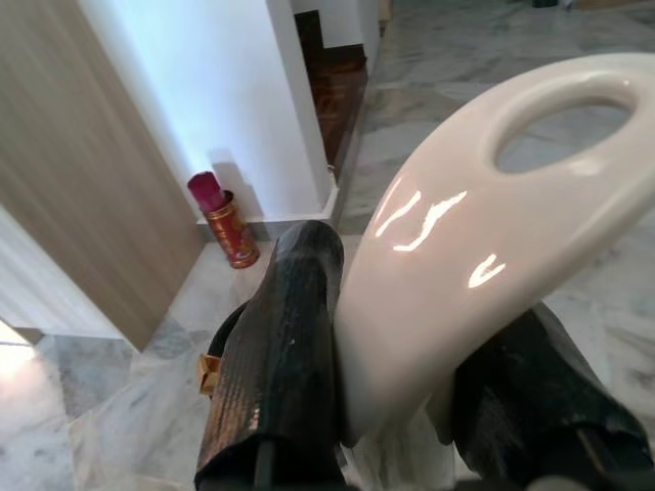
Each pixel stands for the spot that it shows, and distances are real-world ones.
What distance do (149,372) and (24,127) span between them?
0.654 m

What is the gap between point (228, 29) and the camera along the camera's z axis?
94.0 centimetres

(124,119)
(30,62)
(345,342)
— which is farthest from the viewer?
(124,119)

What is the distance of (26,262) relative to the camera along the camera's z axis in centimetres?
92.6

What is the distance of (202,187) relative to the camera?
3.702 feet

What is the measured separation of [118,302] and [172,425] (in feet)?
1.124

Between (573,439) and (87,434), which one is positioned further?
(87,434)

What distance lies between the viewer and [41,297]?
1.031 meters

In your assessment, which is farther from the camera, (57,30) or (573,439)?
(57,30)

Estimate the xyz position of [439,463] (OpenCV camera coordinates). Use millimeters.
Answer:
(21, 41, 75)

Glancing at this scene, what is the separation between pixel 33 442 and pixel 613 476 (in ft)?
4.280

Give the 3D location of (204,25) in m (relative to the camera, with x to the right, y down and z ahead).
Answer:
(-0.284, -0.496, 0.942)

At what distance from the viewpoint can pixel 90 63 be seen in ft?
3.288

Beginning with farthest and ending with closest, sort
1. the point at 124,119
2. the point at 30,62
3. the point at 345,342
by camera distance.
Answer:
the point at 124,119 > the point at 30,62 > the point at 345,342

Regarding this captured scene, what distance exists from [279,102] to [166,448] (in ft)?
2.834

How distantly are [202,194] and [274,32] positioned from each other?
0.459 meters

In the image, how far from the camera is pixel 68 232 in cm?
93.9

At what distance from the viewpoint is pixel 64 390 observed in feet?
3.653

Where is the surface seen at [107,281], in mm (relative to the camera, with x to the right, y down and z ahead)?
(-555, 103, 1037)

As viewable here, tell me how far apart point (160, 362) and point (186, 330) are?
0.108m

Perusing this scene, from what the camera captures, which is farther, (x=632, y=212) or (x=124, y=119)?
(x=124, y=119)

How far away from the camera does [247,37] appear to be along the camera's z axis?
0.946 metres

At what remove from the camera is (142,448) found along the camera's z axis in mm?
940
